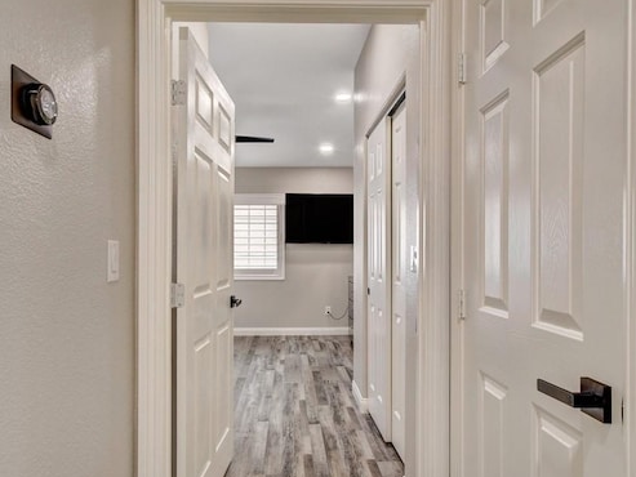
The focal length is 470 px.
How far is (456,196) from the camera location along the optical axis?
5.27ft

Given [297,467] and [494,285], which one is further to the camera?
[297,467]

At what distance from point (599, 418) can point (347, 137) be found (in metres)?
5.10

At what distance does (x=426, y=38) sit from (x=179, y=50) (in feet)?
2.96

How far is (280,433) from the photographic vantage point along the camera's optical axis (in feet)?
10.3

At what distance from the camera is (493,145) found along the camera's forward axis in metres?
1.35

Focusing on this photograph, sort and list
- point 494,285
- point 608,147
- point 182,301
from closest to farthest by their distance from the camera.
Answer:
point 608,147 < point 494,285 < point 182,301

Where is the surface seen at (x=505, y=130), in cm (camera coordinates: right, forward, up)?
(50, 128, 29)

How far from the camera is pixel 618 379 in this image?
0.84m

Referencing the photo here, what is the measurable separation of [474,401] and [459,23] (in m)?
1.24

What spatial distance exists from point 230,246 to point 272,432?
1.41m

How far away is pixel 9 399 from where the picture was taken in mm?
871

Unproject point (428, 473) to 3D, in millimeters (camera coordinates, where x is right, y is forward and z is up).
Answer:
(385, 1625, -821)

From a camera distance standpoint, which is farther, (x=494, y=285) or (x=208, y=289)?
(x=208, y=289)

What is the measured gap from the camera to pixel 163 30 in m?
1.62

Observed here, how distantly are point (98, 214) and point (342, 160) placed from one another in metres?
5.85

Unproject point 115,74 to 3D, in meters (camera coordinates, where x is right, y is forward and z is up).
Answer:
(-0.63, 1.45, 0.51)

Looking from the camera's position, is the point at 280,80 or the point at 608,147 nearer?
the point at 608,147

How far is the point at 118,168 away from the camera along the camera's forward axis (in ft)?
4.73

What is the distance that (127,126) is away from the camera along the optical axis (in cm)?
153

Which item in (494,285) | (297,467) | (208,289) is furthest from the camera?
(297,467)

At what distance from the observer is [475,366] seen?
4.81 feet

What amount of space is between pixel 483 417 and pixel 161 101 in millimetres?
1455
